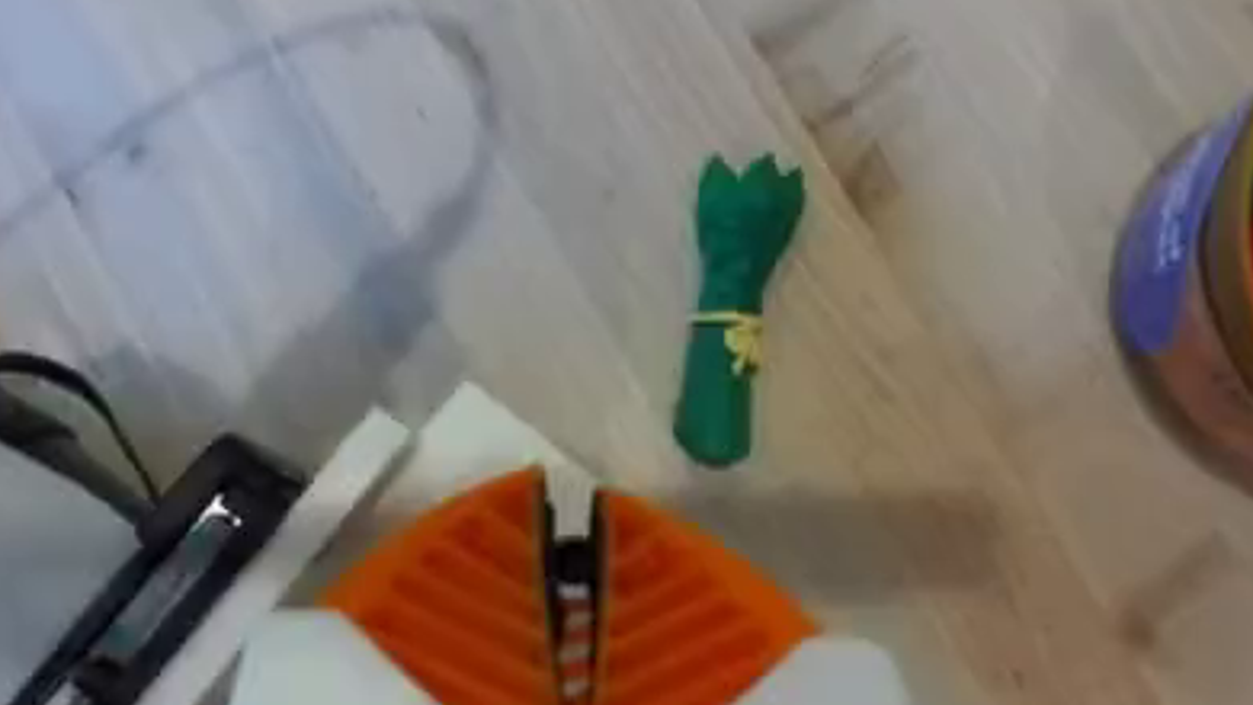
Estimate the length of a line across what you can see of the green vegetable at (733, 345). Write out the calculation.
Actual size: about 9.7 cm
Endpoints: (720, 464), (754, 159)
Apparent size = sqrt((754 - 720)^2 + (464 - 159)^2) = 307 px
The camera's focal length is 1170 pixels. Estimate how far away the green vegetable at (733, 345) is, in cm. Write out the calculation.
Distance from the camera = focal length * actual size / apparent size = 1170 * 9.7 / 307 = 37.0 cm
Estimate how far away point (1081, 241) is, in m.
0.389
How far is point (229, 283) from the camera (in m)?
0.401
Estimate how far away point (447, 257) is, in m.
0.398
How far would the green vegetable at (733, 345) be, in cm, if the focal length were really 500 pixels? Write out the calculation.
Distance from the camera = focal length * actual size / apparent size = 500 * 9.7 / 307 = 15.8 cm
